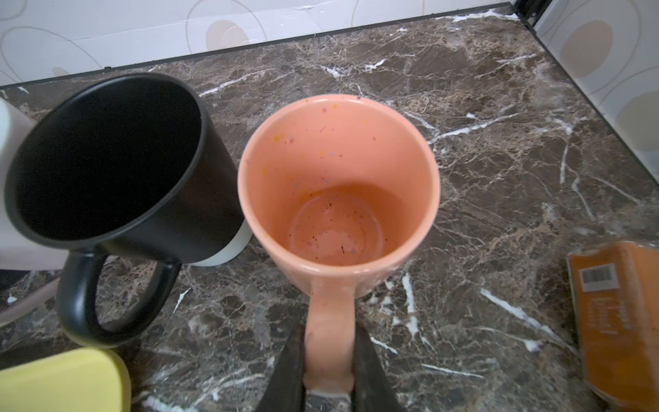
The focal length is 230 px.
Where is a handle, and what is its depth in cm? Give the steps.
Position in the image: (330, 319)
Edge pixels: (304, 337), (354, 338)
Apparent size = √((354 − 304)² + (338 − 337)²) = 50 px
Physical size ≈ 1.7 cm
Distance = focal length × physical size ÷ apparent size = 230 × 1.7 ÷ 50 = 7.8 cm
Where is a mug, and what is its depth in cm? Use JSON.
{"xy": [122, 175], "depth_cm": 14.2}
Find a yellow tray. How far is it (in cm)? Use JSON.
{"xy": [76, 381], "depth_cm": 15.4}
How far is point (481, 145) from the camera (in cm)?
21.9
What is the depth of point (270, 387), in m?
0.063
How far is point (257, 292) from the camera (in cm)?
17.6
